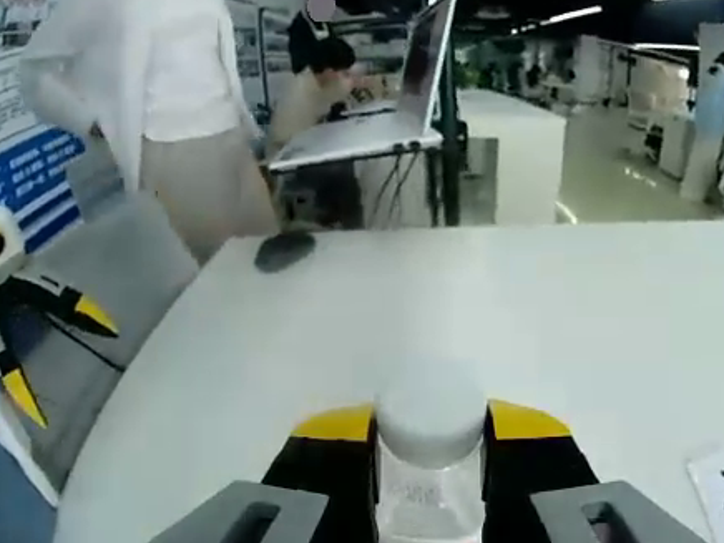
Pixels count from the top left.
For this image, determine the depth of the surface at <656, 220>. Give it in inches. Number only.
79.6

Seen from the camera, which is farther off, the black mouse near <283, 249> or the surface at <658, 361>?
black mouse near <283, 249>

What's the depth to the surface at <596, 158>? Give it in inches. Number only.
132.8

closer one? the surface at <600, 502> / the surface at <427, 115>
surface at <600, 502>

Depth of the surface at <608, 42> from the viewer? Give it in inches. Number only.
127.3

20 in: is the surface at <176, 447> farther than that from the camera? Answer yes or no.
no

